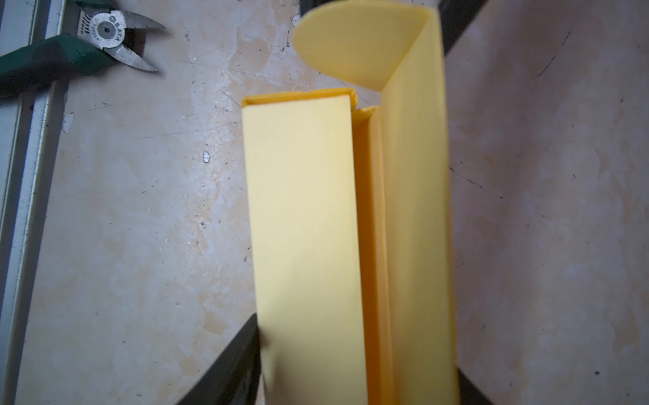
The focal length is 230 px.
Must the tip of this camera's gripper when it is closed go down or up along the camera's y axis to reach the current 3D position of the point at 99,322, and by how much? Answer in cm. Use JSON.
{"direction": "down", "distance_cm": 4.1}

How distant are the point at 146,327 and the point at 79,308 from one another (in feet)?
0.17

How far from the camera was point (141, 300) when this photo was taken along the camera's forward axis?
17.8 centimetres

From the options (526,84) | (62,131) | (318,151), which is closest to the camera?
(318,151)

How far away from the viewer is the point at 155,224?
17.7 centimetres

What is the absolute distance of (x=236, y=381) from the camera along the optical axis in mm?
68

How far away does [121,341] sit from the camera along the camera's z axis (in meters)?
0.18

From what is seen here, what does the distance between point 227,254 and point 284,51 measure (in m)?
0.16

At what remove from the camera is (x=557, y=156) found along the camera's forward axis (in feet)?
0.66

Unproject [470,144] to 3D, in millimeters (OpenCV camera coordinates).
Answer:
(119, -42, 193)

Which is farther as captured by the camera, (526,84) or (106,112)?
(526,84)

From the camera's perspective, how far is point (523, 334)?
8.04 inches

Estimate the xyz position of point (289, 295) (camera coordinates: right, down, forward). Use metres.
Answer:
(-0.014, 0.032, 0.078)

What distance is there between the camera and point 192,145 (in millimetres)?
176

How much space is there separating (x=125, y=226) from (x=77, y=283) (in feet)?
0.18

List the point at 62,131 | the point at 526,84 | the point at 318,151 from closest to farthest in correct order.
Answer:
1. the point at 318,151
2. the point at 62,131
3. the point at 526,84

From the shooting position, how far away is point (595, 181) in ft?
0.67

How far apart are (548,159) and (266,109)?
0.809 feet

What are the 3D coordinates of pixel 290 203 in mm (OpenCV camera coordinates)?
(-13, 2, 77)

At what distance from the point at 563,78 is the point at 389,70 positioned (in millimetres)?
230

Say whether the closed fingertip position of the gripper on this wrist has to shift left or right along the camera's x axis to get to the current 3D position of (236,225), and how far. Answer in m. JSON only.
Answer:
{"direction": "left", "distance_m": 0.073}

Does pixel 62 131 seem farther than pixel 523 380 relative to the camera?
No

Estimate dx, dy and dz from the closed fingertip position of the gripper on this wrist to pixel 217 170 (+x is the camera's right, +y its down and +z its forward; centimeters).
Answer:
(-8.6, -7.0, 8.4)

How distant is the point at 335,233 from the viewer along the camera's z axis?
0.254ft

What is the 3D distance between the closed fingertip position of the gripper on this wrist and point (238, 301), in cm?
11.9

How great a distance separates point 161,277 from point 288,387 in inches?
6.05

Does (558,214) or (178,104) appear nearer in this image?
(178,104)
